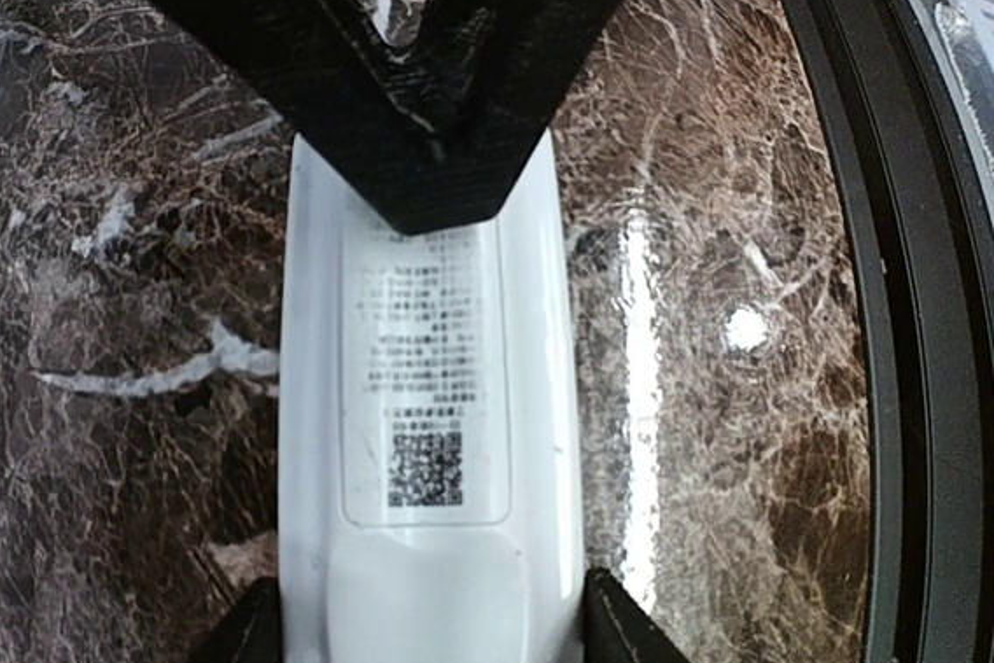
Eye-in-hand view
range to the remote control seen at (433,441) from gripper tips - 0.03 m
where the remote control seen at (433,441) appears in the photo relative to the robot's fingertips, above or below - above
